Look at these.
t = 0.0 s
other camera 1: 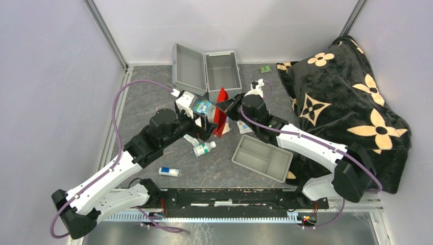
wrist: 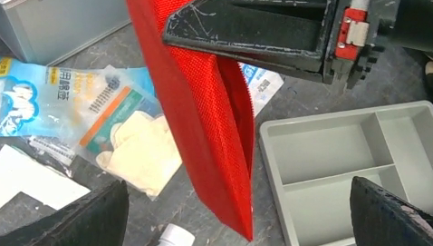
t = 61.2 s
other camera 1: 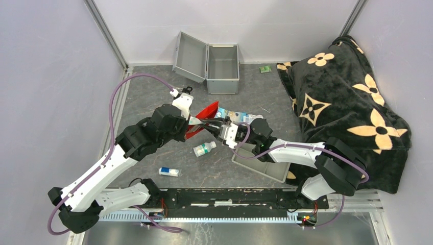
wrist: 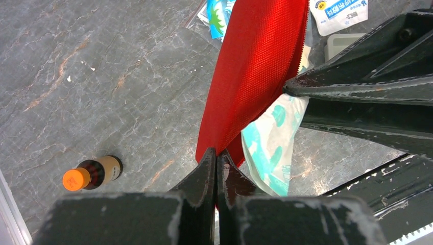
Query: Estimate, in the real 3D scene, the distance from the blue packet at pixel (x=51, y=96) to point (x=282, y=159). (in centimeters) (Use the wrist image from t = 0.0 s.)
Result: 24.8 cm
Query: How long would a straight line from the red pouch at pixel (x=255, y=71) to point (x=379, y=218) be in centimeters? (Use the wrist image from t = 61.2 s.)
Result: 39.8 cm
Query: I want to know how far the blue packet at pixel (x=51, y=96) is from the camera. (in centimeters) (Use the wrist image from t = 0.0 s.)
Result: 39.2 cm
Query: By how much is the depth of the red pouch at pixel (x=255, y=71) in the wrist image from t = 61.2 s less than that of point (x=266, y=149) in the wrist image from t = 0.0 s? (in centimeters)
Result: 28.2 cm
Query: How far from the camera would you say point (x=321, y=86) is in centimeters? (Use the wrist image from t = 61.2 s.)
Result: 10.8 cm
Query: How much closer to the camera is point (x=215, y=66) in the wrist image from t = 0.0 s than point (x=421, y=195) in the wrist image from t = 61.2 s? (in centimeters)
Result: 17.1 cm
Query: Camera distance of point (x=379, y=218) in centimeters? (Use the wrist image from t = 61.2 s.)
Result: 36.9 cm
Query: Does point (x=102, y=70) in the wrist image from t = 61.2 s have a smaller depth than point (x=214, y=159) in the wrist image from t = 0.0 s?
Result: Nope
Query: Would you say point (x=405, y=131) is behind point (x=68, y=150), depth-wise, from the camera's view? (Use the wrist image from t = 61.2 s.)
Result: Nope
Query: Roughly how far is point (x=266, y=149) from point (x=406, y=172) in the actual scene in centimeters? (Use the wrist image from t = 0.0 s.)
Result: 19.2 cm
